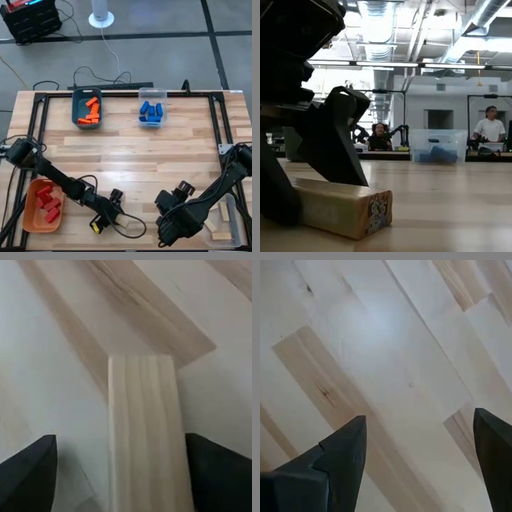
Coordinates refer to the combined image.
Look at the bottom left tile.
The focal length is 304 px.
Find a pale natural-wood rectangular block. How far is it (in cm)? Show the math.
Pixel: (147, 459)
Opposite edges: (110, 458), (187, 458)
Apparent span = 187 - 110 = 77 px
Real span ≈ 2.4 cm
Depth = focal length · real span / apparent span = 304 · 2.4 / 77 = 9.5 cm
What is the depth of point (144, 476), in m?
0.09
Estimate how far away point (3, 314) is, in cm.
14.4
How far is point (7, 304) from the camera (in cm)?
14.7
